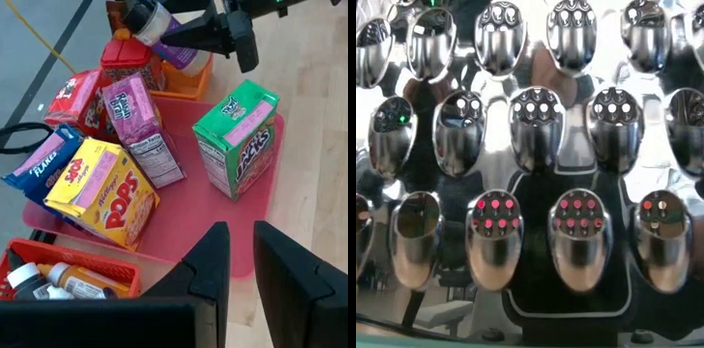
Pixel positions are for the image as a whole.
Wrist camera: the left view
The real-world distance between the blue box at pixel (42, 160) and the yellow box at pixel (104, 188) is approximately 2.5 inches.
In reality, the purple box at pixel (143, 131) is 1.6 inches wide.
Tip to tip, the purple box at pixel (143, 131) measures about 5.2 inches.
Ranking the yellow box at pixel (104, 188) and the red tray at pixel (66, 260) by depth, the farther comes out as the red tray.
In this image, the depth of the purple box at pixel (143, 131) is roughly 11.3 inches.
